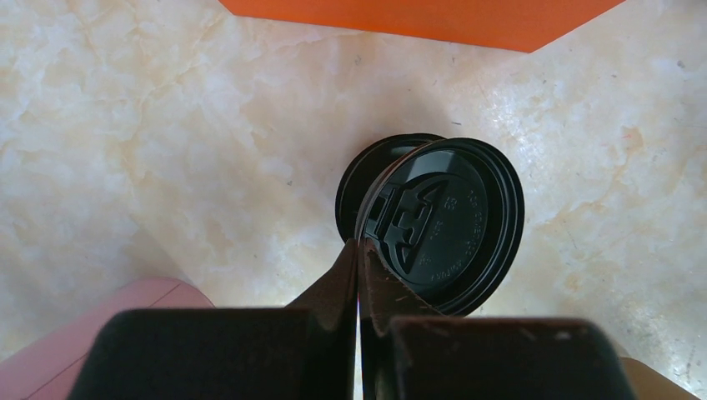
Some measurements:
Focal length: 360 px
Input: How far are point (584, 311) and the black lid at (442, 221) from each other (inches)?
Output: 7.3 inches
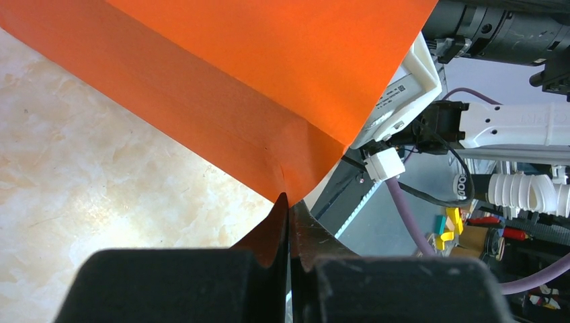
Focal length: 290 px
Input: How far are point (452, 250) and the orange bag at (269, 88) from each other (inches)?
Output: 37.7 inches
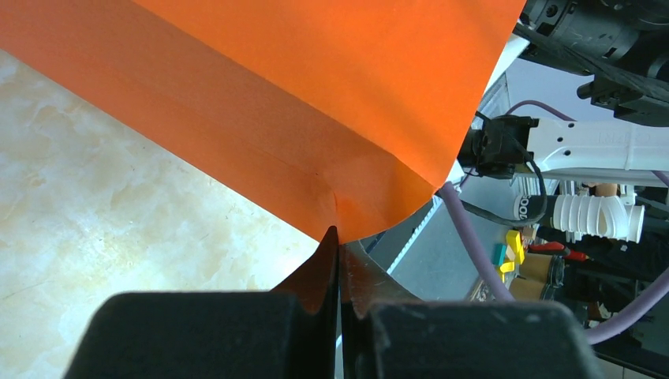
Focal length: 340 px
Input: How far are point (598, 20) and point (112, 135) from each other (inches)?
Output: 12.4 inches
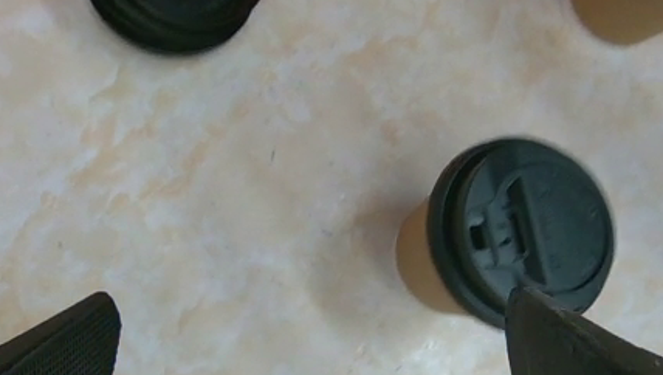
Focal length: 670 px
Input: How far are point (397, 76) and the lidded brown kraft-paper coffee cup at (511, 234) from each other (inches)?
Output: 6.0 inches
